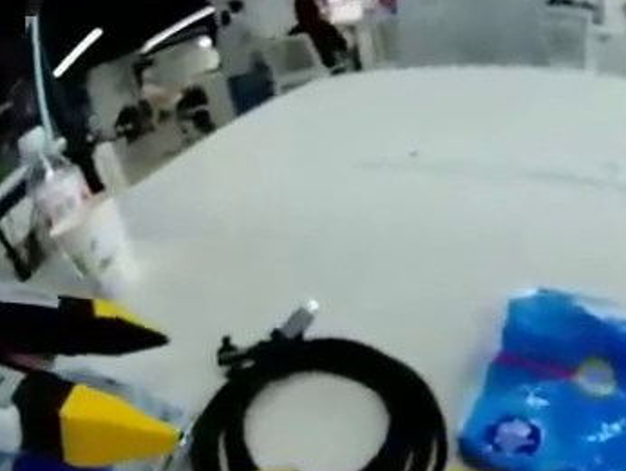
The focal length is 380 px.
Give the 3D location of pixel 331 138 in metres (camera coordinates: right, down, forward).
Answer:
(0.023, -0.130, 0.501)

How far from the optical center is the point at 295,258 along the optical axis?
0.279 metres

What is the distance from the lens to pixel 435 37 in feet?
3.309

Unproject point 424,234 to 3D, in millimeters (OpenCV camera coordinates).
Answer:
(76, -2, 258)

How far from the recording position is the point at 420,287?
0.704ft

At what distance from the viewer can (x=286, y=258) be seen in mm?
282

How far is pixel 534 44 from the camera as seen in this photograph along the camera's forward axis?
2.818ft

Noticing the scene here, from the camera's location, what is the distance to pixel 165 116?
4.349m

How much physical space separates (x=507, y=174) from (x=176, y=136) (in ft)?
15.730

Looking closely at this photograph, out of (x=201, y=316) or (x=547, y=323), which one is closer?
(x=547, y=323)

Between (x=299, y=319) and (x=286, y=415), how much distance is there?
4.9cm

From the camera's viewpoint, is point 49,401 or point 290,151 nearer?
point 49,401

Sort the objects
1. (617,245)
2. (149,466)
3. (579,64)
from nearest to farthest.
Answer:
(149,466)
(617,245)
(579,64)

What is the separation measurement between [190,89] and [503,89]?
14.069ft

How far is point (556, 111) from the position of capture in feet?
1.376

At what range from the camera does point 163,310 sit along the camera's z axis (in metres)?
0.276

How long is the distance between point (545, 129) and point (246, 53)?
3290mm
